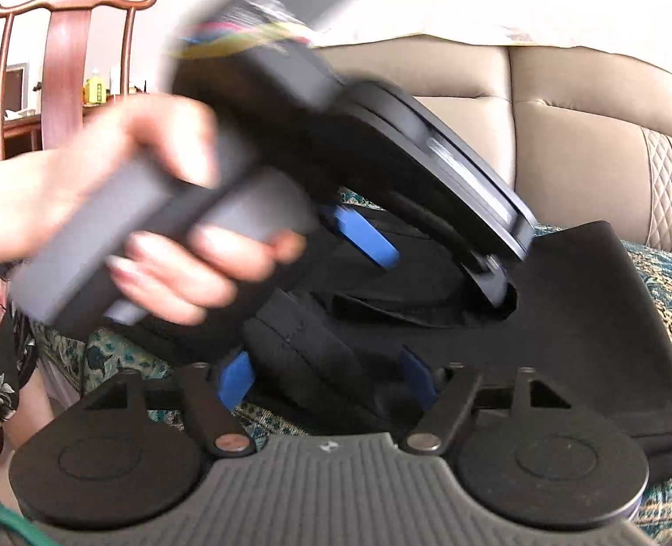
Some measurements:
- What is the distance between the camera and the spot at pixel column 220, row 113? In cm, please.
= 10
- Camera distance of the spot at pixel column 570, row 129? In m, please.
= 0.45
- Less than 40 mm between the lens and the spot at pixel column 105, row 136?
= No
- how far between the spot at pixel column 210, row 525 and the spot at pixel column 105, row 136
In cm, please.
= 11
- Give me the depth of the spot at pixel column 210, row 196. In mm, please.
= 102
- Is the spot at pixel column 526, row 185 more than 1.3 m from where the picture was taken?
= No
